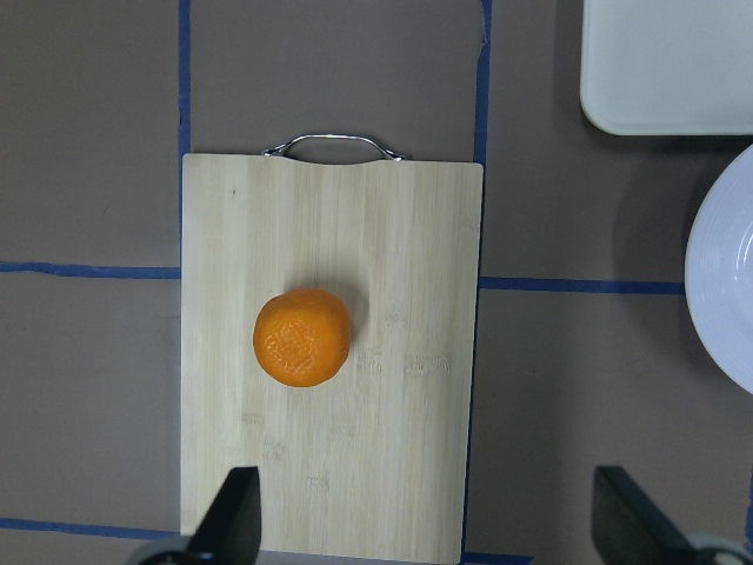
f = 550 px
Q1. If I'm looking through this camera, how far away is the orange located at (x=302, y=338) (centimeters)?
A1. approx. 38.0 cm

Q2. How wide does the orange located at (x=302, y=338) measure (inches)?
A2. approx. 2.7 in

